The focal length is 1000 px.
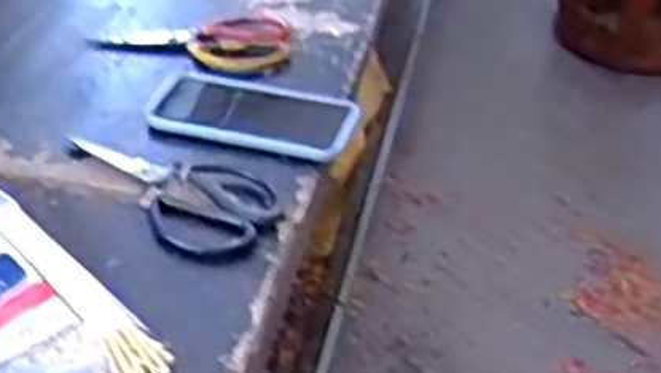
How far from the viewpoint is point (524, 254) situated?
4.931 ft

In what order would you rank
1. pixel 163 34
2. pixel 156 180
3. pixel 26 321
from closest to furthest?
pixel 26 321, pixel 156 180, pixel 163 34

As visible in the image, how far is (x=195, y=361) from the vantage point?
2.013ft

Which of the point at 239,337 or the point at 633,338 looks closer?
the point at 239,337

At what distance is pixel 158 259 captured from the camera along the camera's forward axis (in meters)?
0.683

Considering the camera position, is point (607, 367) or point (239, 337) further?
point (607, 367)

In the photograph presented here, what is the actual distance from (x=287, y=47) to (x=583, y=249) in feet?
2.515

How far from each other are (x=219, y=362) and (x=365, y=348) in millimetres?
768

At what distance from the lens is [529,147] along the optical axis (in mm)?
1716

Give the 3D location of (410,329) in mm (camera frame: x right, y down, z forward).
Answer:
(107, 196, 1401)

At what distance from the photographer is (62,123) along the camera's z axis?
814mm

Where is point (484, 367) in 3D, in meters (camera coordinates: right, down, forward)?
(0.197, 0.235, 1.334)

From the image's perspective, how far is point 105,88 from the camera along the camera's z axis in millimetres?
877

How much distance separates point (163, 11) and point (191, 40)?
92mm

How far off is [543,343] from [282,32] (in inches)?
25.42

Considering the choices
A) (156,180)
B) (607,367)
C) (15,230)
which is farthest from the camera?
(607,367)

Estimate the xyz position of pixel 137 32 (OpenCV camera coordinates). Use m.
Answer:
(-0.186, -0.149, 0.951)

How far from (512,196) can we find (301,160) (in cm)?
88.6

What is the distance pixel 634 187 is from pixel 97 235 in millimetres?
1181

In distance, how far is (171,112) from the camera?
874 mm

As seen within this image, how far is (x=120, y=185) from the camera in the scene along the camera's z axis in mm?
751

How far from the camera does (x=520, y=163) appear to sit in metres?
1.685

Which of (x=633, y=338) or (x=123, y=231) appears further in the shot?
(x=633, y=338)
